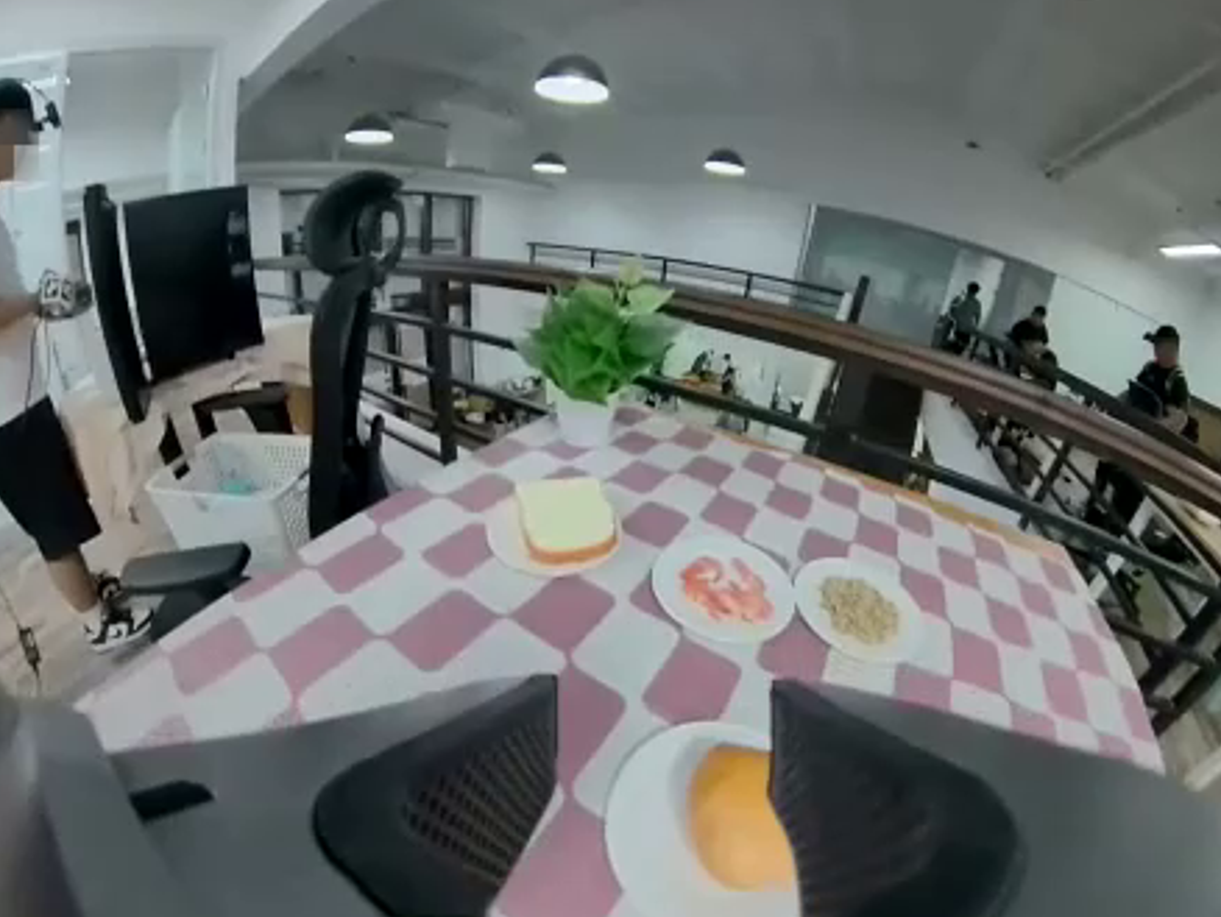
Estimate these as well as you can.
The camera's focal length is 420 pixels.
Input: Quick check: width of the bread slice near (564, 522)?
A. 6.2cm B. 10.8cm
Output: B.
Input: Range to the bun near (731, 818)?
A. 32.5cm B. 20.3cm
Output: B.
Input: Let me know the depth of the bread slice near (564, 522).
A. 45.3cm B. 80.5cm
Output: A.
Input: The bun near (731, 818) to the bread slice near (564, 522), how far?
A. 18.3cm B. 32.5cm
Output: B.
